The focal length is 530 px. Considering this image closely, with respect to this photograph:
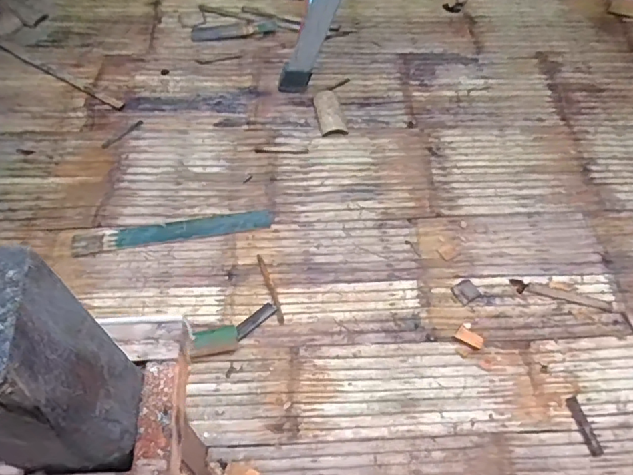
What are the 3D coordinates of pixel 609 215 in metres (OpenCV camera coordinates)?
(0.730, -0.054, 1.319)

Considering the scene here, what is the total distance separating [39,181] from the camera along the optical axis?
1.327 metres

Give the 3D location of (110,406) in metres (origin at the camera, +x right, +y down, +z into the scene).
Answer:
(-0.182, 0.149, 0.466)

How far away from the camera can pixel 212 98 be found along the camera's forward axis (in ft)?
4.987

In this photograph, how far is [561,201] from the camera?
1.342 metres

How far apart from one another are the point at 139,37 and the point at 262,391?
47.48 inches

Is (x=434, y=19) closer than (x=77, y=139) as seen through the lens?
No

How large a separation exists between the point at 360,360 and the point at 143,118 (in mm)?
890

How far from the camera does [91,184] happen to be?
51.56 inches

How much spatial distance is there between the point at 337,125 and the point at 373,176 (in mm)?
196

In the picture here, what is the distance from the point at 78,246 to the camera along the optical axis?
1202 millimetres

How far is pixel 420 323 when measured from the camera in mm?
1119

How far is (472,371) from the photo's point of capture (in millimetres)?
1059

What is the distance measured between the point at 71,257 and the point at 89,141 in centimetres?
36.7

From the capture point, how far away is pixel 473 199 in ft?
4.352

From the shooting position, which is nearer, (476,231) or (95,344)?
(95,344)

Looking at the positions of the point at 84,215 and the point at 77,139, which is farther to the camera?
the point at 77,139

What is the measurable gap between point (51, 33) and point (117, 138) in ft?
1.784

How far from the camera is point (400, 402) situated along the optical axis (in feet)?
3.349

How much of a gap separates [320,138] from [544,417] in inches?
33.70

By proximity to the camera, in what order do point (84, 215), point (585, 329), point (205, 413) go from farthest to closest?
point (84, 215), point (585, 329), point (205, 413)

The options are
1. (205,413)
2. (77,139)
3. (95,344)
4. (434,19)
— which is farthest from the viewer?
(434,19)

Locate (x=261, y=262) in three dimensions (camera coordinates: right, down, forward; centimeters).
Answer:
(-12.4, 5.7, 119.4)
